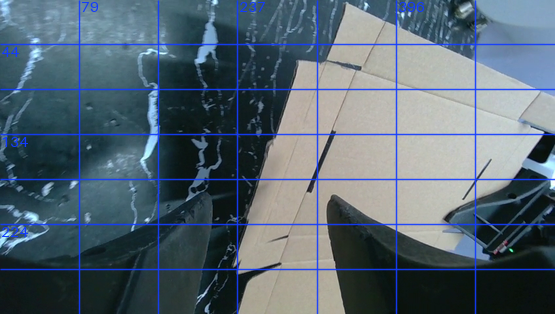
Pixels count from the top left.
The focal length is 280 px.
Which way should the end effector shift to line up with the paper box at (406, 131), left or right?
right
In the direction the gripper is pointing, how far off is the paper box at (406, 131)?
7.1 cm
